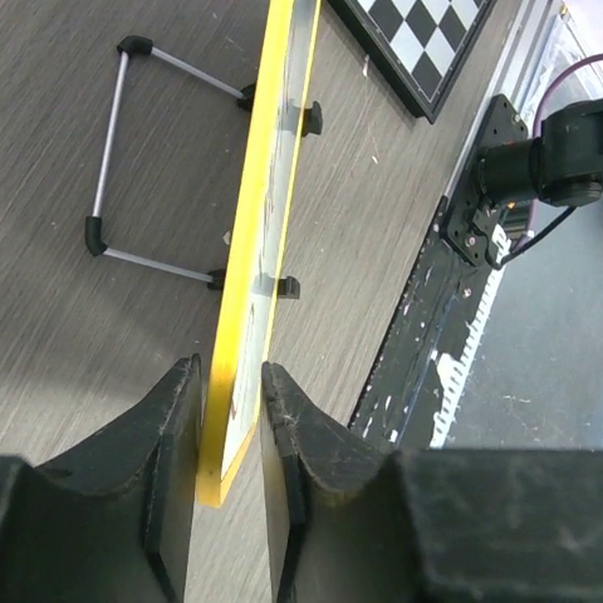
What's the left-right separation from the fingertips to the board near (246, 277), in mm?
Right by 5 millimeters
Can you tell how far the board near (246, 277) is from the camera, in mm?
147 millimeters
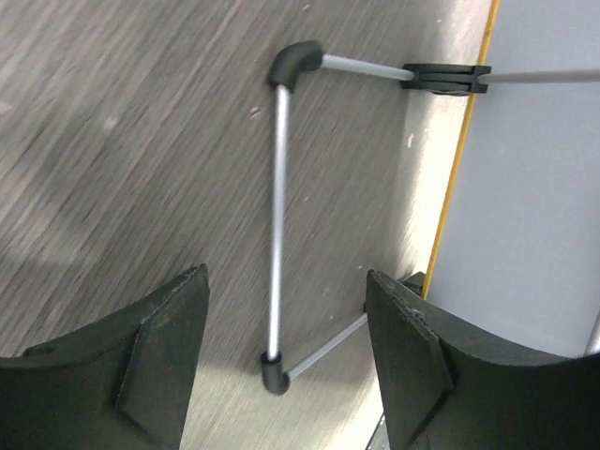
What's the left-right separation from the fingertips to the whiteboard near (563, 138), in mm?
Right by 124 millimeters
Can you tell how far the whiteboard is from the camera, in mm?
178 millimeters
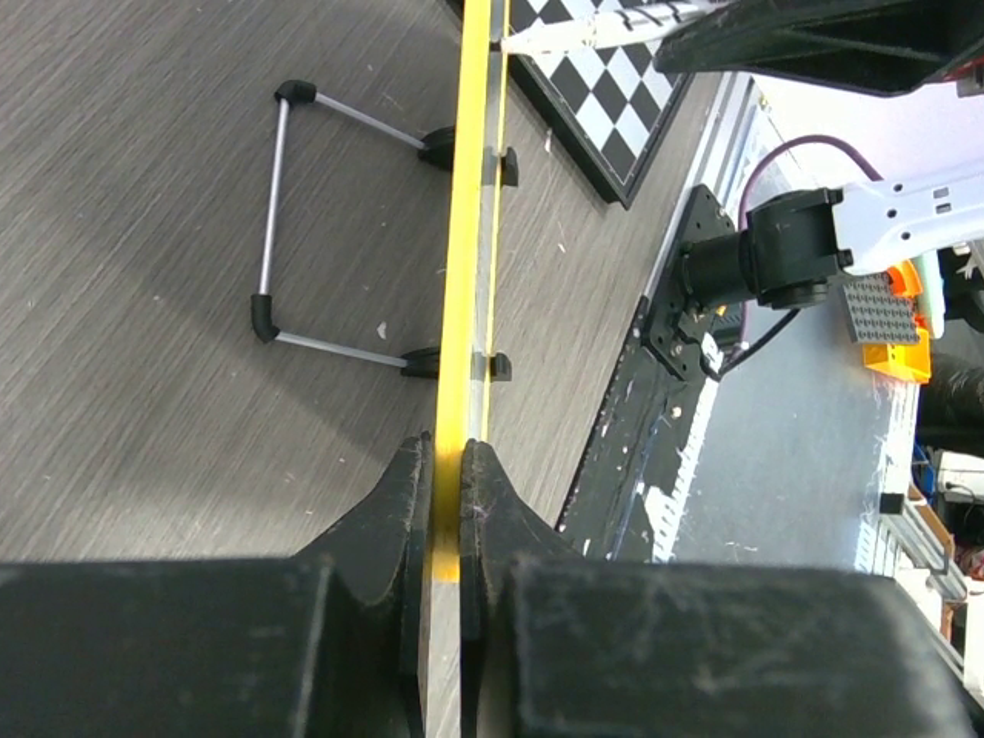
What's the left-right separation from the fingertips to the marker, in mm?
Right by 38 millimeters
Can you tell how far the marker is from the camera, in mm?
203 millimeters
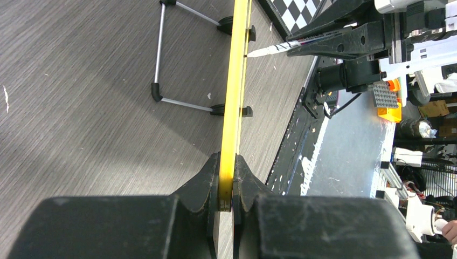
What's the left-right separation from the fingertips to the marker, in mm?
Right by 62 millimeters
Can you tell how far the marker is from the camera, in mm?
285 millimeters
